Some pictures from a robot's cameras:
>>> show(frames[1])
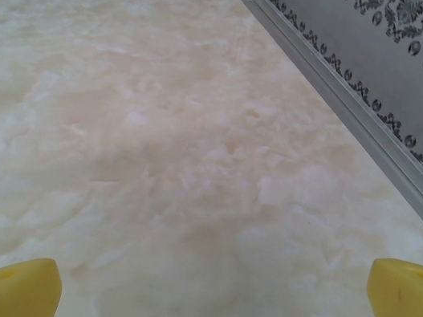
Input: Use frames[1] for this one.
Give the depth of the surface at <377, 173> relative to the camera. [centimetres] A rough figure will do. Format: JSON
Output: {"estimate_cm": 27}
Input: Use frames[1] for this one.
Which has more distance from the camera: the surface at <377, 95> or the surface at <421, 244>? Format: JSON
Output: {"estimate": "surface at <377, 95>"}
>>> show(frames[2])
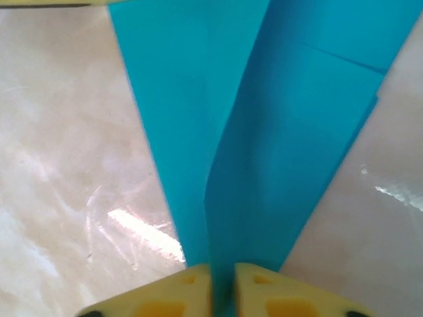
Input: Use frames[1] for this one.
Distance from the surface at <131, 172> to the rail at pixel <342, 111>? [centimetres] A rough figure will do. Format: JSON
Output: {"estimate_cm": 22}
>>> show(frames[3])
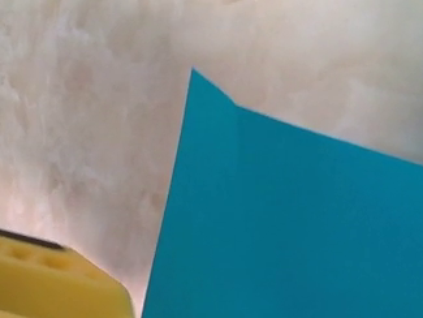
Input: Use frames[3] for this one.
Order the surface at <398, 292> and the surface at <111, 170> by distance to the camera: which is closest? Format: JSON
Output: {"estimate": "surface at <398, 292>"}
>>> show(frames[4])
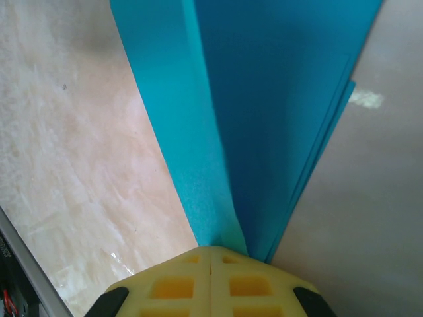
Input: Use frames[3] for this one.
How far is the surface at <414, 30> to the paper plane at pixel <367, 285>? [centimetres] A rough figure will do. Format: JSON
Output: {"estimate_cm": 6}
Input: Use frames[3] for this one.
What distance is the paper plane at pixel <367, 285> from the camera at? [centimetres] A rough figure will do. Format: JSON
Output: {"estimate_cm": 12}
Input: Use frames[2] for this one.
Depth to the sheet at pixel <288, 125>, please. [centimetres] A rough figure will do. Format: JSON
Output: {"estimate_cm": 8}
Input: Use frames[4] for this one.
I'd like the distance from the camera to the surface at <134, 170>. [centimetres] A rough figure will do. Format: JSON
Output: {"estimate_cm": 12}
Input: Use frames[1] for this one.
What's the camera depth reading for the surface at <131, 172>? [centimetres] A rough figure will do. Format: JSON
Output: {"estimate_cm": 25}
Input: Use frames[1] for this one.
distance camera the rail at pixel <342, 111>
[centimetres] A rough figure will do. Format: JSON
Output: {"estimate_cm": 33}
